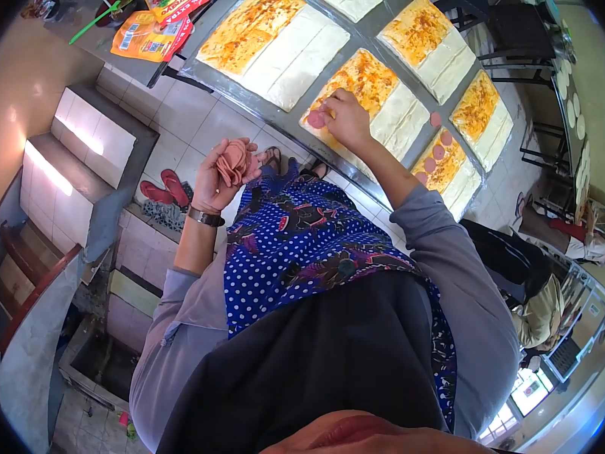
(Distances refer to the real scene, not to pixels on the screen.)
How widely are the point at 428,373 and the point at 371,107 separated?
0.504 m

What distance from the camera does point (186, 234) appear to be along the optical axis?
35.8 centimetres

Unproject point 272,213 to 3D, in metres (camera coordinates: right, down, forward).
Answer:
(-0.044, -0.019, 0.332)

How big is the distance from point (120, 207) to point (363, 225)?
4.604ft

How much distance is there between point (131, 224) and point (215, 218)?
1178mm

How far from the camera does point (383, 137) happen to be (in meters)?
0.488

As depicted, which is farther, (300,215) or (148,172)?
(148,172)

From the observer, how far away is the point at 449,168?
544 millimetres

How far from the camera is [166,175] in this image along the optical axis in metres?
1.157

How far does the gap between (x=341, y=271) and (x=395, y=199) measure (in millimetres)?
239

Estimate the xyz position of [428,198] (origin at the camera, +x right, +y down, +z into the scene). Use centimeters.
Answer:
(20.4, -4.6, 33.5)

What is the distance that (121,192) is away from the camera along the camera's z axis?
987 mm

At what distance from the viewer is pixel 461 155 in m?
0.528

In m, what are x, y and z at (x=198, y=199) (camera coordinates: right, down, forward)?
(-0.174, -0.046, 0.360)

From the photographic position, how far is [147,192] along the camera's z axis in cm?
119.1

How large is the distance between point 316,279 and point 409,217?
0.799 ft

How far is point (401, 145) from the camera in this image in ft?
1.632

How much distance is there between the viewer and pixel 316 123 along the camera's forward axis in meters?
0.453

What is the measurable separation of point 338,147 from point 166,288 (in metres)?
0.455
